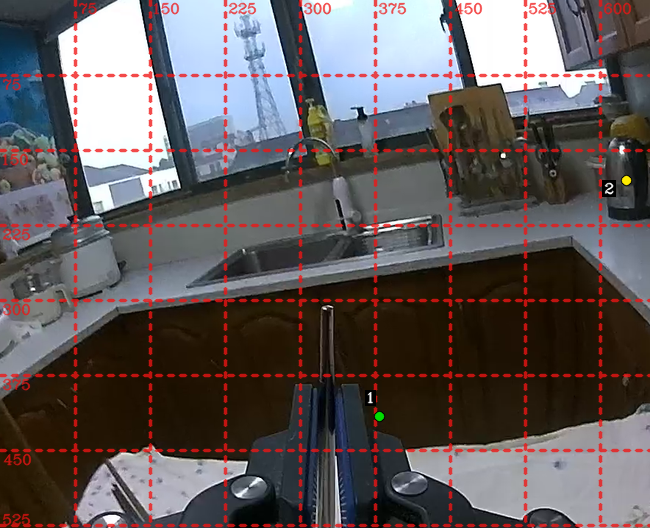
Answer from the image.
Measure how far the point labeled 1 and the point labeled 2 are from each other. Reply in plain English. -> The direct distance between the point labeled 1 and the point labeled 2 works out to 1.03 meters.
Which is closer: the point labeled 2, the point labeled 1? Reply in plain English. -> Of the point labeled 2 and the point labeled 1, nearest the camera position is the point labeled 2.
